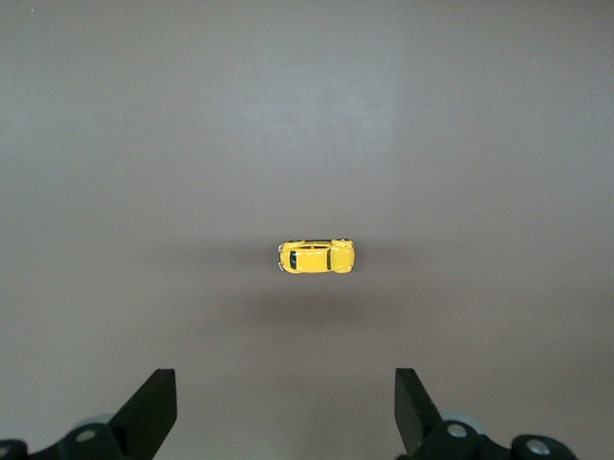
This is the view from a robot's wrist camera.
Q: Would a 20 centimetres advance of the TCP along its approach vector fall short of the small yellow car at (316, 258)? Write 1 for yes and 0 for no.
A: 1
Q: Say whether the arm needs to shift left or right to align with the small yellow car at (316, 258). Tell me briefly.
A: Pretty sure it's right.
